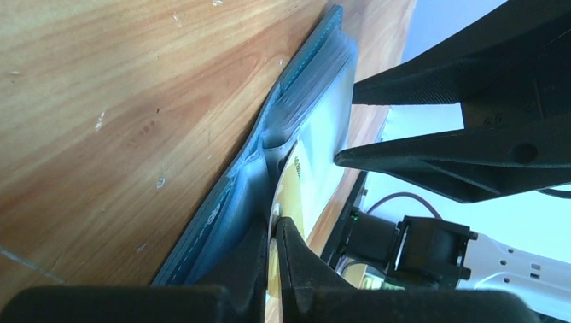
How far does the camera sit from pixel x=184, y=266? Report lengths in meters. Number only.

0.104

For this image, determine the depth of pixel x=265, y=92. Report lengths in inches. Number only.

5.2

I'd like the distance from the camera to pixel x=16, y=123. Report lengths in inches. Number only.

2.0

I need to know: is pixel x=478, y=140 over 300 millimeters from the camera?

No

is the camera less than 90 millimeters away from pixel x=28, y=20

Yes

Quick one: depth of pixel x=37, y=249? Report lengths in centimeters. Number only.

6.0

